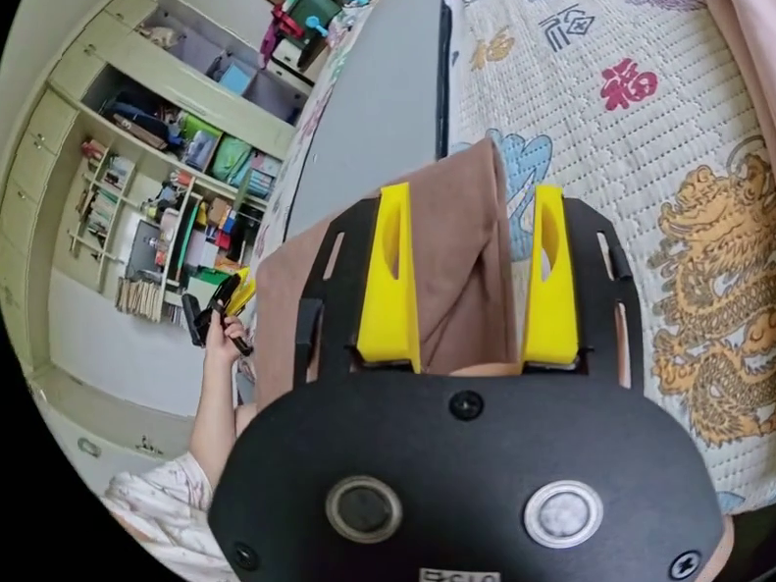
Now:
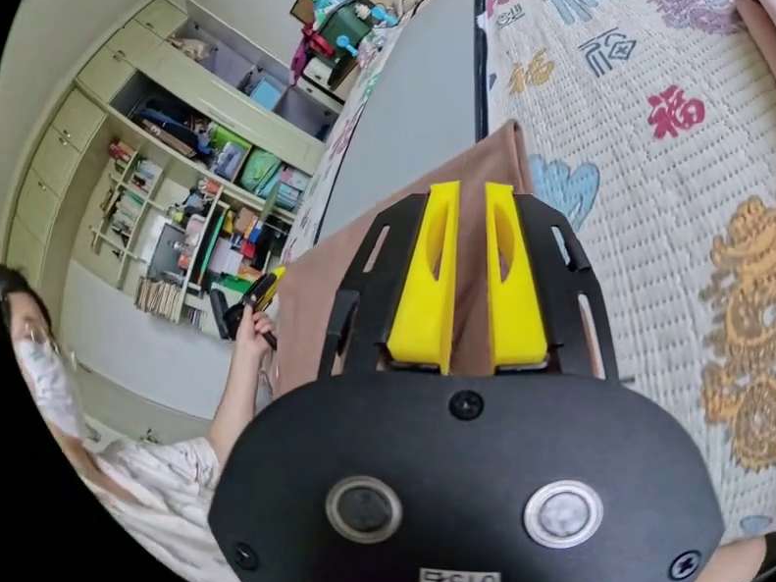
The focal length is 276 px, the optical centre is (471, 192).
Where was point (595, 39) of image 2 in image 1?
[556, 15]
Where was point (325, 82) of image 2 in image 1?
[294, 64]
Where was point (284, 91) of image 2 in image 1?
[254, 75]
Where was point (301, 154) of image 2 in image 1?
[272, 139]
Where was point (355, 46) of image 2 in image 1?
[325, 26]
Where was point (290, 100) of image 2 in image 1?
[260, 84]
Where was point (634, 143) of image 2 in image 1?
[586, 115]
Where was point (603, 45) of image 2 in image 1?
[563, 21]
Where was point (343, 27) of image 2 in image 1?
[313, 8]
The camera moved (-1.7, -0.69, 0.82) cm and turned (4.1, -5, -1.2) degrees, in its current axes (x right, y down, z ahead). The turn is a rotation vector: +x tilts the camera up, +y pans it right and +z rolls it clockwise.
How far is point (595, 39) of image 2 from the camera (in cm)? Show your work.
Match in image 1: (556, 15)
Lens distortion: too large to triangulate
Depth by eye ≈ 27.8 cm
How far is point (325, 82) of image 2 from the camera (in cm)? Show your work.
Match in image 1: (294, 64)
Lens distortion: too large to triangulate
Depth by eye ≈ 200.6 cm
